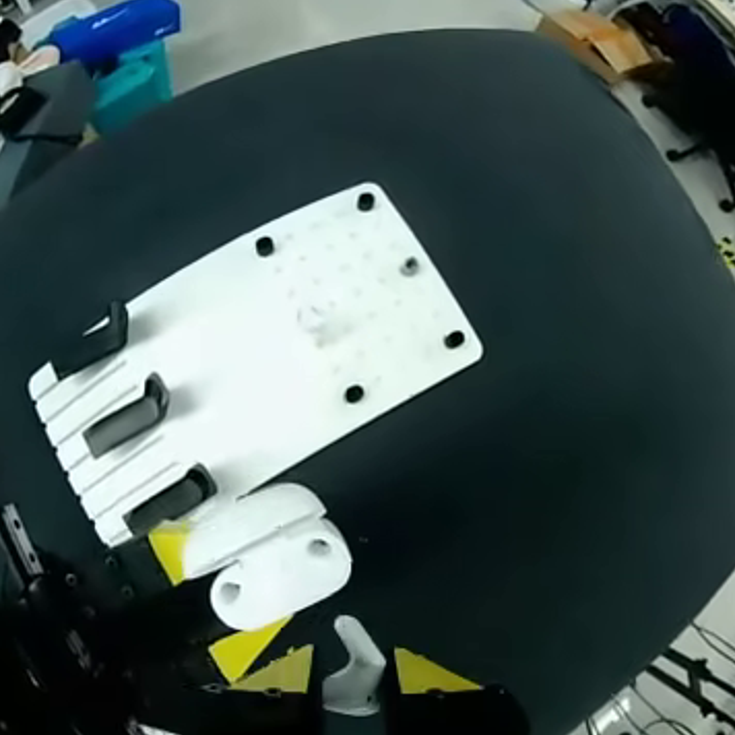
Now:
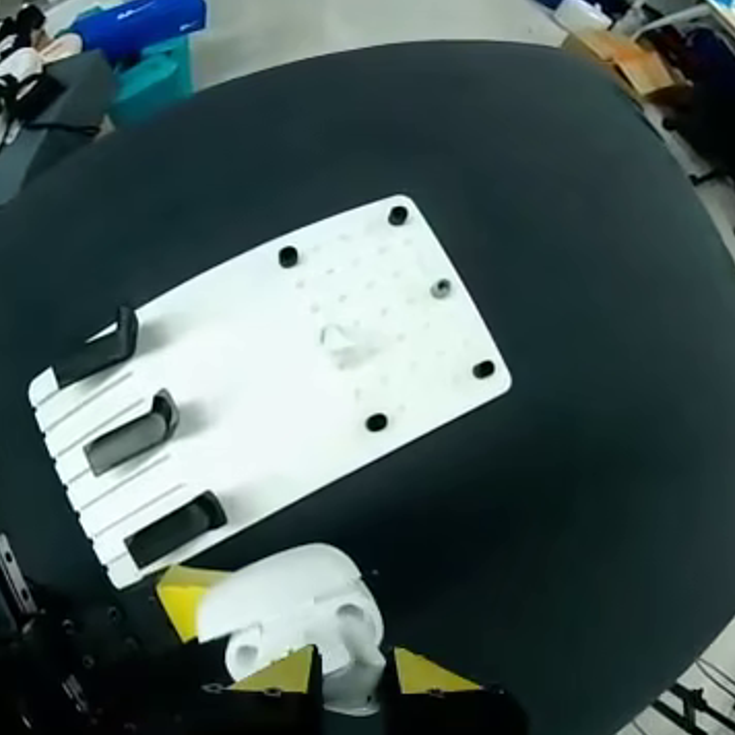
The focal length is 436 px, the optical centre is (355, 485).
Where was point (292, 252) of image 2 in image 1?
[267, 242]
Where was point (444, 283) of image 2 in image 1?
[412, 262]
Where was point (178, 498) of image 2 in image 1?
[172, 475]
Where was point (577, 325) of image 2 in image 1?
[546, 294]
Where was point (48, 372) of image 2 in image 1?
[47, 367]
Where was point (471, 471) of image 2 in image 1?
[448, 437]
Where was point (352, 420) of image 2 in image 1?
[330, 392]
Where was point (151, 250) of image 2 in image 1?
[138, 249]
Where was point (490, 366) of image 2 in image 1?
[460, 336]
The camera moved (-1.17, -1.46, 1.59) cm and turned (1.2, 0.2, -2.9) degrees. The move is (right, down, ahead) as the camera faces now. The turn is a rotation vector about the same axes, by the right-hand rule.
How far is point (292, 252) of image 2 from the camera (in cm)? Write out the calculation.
In image 1: (267, 242)
Lens distortion: too large to triangulate
Depth: about 24.3 cm
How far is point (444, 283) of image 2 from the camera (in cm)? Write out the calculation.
In image 1: (412, 262)
Lens distortion: too large to triangulate
Depth: about 25.7 cm
